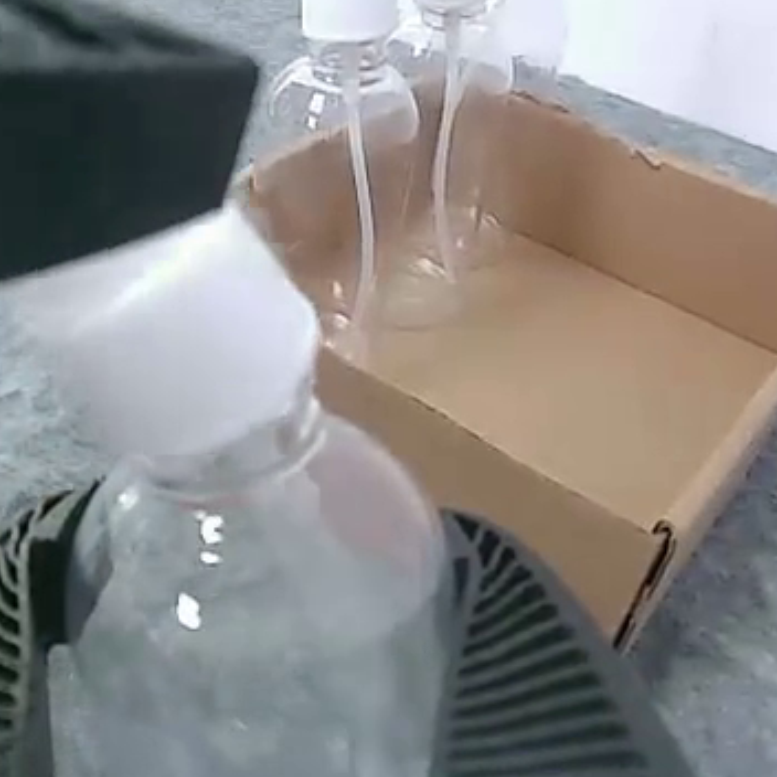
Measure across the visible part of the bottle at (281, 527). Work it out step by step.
Real size ≈ 4.4 cm
Edge pixels: (73, 548), (436, 513)
Size in pixels = √((436 − 73)² + (548 − 513)²) = 365 px
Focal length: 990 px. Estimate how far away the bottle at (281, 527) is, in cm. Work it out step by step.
Distance = focal length × real size / size in pixels = 990 × 4.4 / 365 = 11.9 cm
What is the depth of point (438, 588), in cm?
11.4
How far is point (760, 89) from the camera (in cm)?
42.2
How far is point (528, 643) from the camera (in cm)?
10.0
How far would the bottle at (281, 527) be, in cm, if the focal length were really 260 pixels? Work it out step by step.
Distance = focal length × real size / size in pixels = 260 × 4.4 / 365 = 3.1 cm
